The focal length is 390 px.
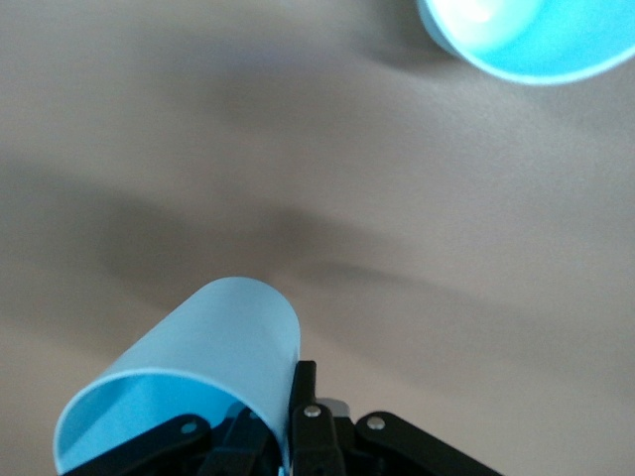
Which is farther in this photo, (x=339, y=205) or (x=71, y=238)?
(x=71, y=238)

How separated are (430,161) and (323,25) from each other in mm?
84

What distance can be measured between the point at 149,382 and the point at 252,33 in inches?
6.63

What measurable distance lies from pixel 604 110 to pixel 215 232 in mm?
211

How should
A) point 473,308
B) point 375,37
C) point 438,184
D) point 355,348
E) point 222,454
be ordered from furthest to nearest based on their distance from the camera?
point 355,348, point 473,308, point 438,184, point 375,37, point 222,454

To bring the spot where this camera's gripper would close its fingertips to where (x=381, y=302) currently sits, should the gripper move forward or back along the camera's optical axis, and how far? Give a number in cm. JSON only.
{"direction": "forward", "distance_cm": 7.2}

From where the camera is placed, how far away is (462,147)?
0.19 meters

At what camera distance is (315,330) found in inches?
9.83

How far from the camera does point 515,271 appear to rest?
21.8cm

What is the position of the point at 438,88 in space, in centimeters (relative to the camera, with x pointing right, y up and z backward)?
(5.7, 7.3, -18.5)

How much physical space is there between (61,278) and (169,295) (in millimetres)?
76

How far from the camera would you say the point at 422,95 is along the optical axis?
0.19 meters

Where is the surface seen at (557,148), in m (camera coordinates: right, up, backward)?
(0.118, 0.046, -0.190)

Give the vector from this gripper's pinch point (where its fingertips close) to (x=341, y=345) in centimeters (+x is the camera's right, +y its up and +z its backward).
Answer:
(2.5, -1.0, -8.9)

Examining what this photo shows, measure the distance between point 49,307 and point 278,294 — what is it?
7.69 inches

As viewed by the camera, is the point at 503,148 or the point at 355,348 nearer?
the point at 503,148

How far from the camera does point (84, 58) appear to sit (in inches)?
7.74

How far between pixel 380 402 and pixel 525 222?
0.507 ft

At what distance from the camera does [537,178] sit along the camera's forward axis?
19.7 cm

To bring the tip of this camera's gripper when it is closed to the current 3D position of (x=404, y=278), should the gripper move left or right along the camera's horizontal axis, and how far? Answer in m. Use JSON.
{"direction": "right", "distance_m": 0.061}

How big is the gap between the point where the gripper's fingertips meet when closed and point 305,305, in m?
0.08

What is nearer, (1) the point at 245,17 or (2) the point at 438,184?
(1) the point at 245,17

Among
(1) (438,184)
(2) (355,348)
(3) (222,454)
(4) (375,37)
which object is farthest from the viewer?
(2) (355,348)

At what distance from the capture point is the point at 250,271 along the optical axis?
0.777 ft

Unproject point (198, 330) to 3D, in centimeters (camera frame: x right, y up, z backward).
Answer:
(-4.0, -3.0, -12.7)

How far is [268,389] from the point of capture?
120 mm

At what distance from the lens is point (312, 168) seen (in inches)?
8.15
